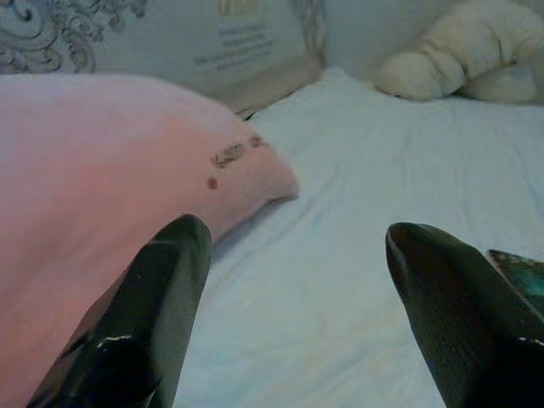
pixel column 19, row 257 camera distance (inches) = 7.7
camera range to pixel column 396, row 122 (inches) = 30.4
depth of pixel column 490, row 121 (inches) = 32.4
pixel column 484, row 75 ↔ pixel column 490, row 121 distance (inches) = 9.4
pixel column 525, row 36 distance to camera (inches) = 35.5
